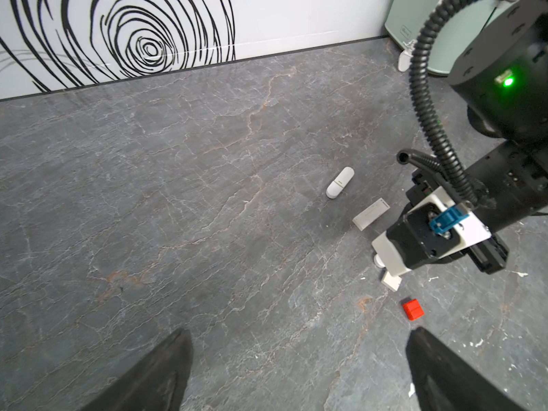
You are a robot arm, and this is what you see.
**Question:** lateral delta fingertips to the small white usb cover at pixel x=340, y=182
**Answer:** Best guess: 5.9 cm to the right.

**Question:** How far does the arm still need to advance before the fingertips are even with the small white usb cover?
**Answer:** Close to 24.1 cm.

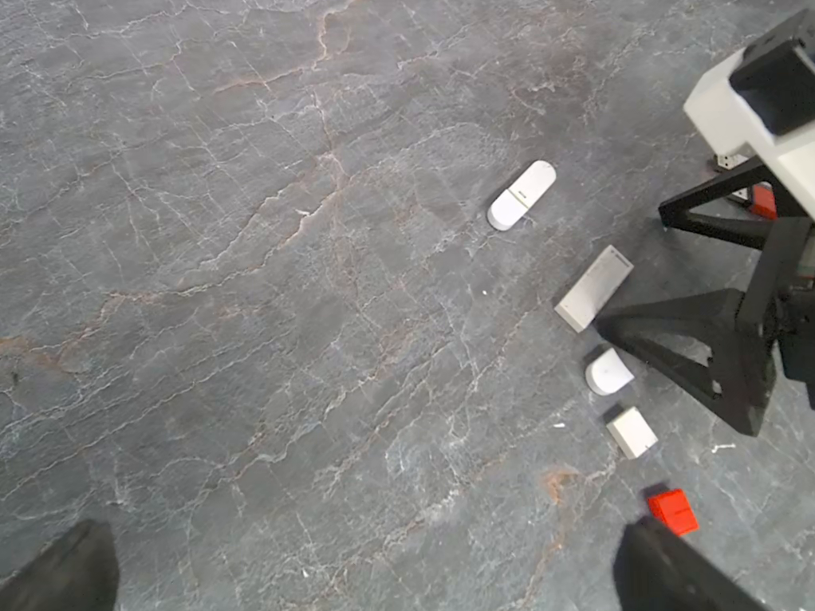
**Question:** lateral delta fingertips to the small white usb cover at pixel x=530, y=185
**Answer:** Best guess: 10.2 cm to the right.

**Question:** How far does the arm still need to advance before the fingertips are even with the small white usb cover at pixel x=530, y=185?
**Answer:** Close to 24.2 cm.

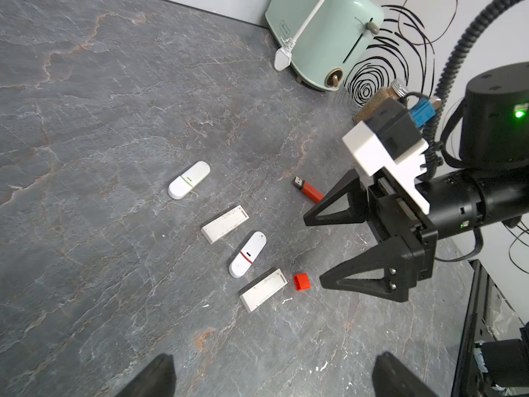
**Question:** lateral delta fingertips to the red USB stick at pixel x=306, y=189
**Answer:** Best guess: 4.9 cm to the right.

**Question:** How far does the arm still need to advance before the fingertips are even with the red USB stick at pixel x=306, y=189?
**Answer:** Close to 28.5 cm.

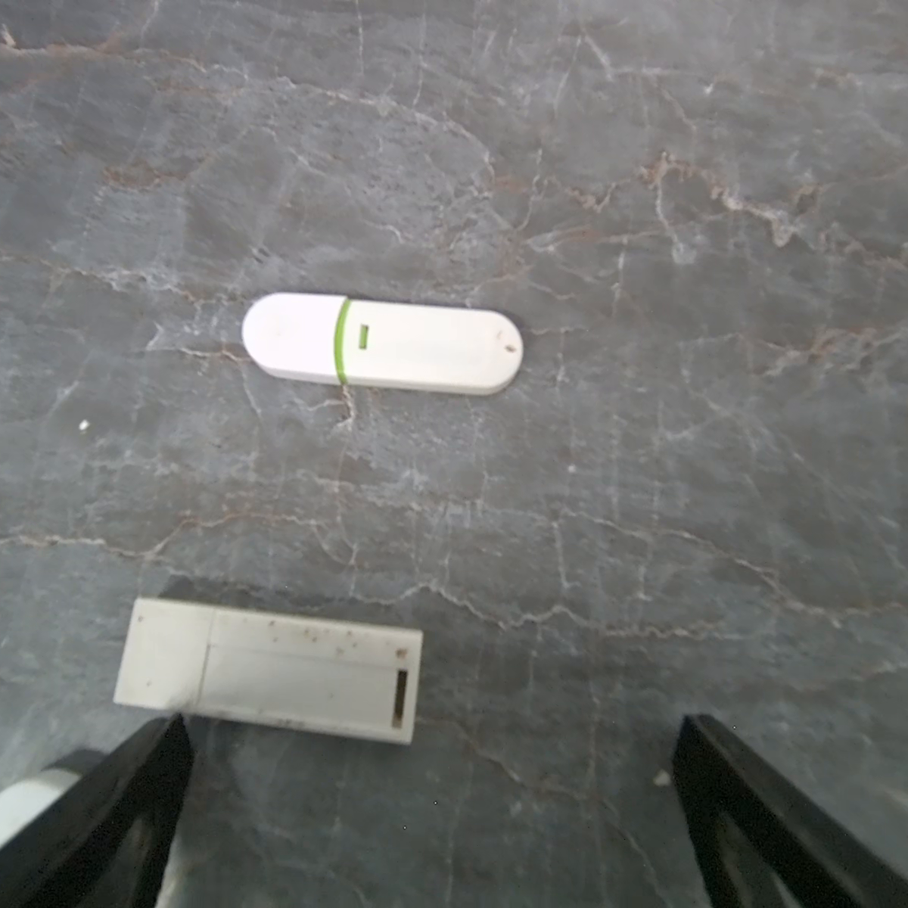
**Question:** lateral delta fingertips to the white oval drive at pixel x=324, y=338
**Answer:** Best guess: 2.4 cm to the left.

**Question:** How far does the arm still need to advance before the fingertips are even with the white oval drive?
**Answer:** Close to 4.4 cm.

